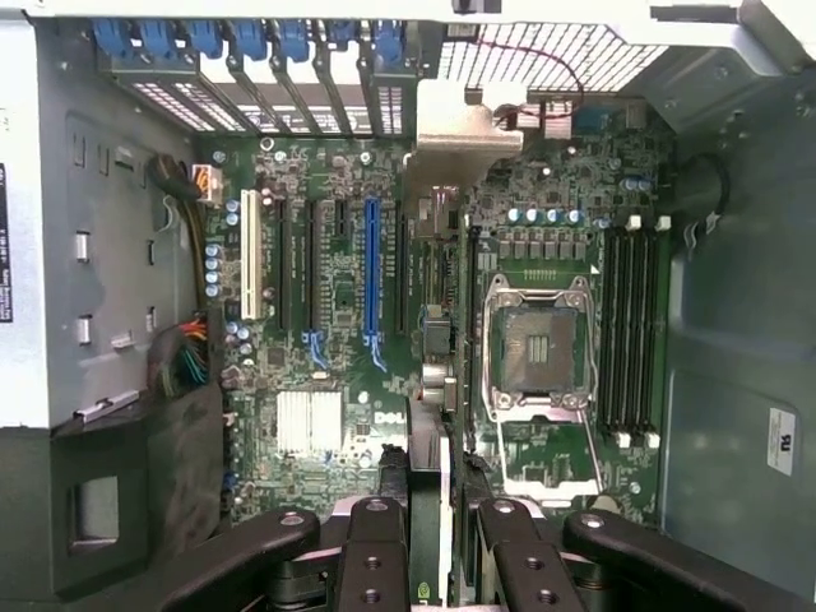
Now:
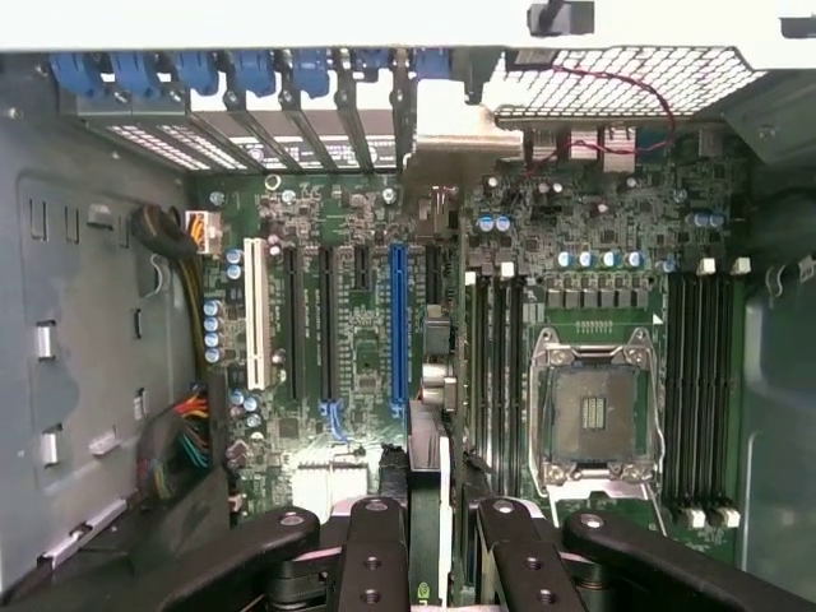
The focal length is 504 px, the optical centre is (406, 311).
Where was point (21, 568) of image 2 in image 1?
[62, 415]
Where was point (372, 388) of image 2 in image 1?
[348, 322]
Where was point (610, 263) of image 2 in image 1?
[553, 219]
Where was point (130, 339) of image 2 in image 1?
[145, 264]
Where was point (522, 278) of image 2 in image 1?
[476, 229]
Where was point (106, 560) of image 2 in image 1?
[124, 421]
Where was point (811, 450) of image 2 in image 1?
[711, 374]
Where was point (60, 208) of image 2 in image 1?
[95, 145]
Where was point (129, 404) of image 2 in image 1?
[142, 318]
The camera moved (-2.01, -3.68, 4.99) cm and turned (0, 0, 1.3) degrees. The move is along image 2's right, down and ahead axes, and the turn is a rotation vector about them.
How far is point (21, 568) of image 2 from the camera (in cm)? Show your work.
Same point in image 1: (62, 415)
Lens distortion: small
With the camera's turn undone = (62, 415) rotated by (0, 0, -1.3) degrees = (64, 423)
Parallax in y = 423 - 568 = -145 px
Pixels from centre = 423 - 311 = 112 px
Depth = (focal length · move down - pixels from centre · move ahead) / parallax = (504 · (-3.68) - 112 · 4.99) / (-145) = (-1854.72 - 558.88) / (-145) = -2413.6 / (-145) = 16.6 cm
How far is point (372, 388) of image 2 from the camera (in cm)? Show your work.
Same point in image 1: (348, 322)
Lens distortion: small
With the camera's turn undone = (348, 322) rotated by (0, 0, -1.3) degrees = (348, 323)
Parallax in y = 323 - 388 = -65 px
Pixels from centre = 323 - 311 = 12 px
Depth = (focal length · move down - pixels from centre · move ahead) / parallax = (504 · (-3.68) - 12 · 4.99) / (-65) = (-1854.72 - 59.88) / (-65) = -1914.6 / (-65) = 29.5 cm
